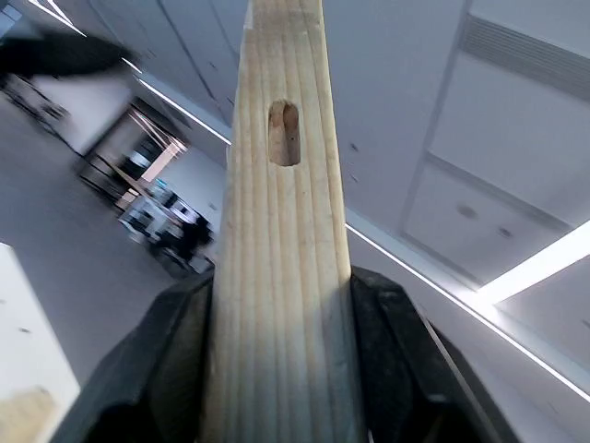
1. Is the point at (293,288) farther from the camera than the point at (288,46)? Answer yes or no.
no
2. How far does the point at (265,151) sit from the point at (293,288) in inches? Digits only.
1.9
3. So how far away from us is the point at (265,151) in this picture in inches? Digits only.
3.8
